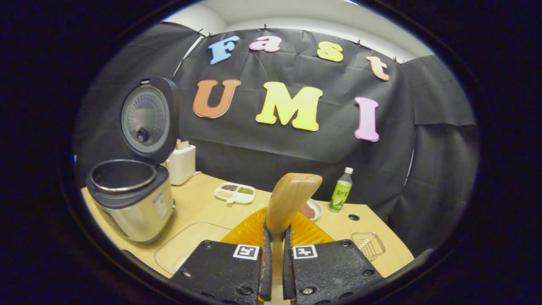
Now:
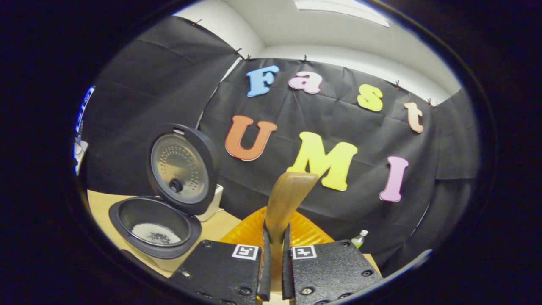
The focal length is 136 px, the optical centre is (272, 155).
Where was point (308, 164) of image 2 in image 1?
[275, 109]
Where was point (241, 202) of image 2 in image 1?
[218, 161]
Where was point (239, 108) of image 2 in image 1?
[203, 75]
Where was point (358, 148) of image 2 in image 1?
[324, 91]
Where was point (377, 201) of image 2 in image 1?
[354, 140]
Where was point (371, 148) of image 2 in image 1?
[336, 91]
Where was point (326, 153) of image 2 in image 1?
[291, 97]
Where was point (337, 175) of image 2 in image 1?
[306, 116]
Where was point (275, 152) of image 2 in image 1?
[242, 104]
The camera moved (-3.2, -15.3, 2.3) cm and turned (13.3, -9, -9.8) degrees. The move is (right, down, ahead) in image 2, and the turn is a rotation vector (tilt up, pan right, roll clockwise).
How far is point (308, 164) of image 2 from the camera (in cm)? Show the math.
Match in image 1: (275, 109)
Lens distortion: too large to triangulate
Estimated depth ~ 75.4 cm
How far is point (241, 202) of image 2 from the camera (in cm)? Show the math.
Match in image 1: (218, 161)
Lens distortion: too large to triangulate
Estimated depth ~ 75.5 cm
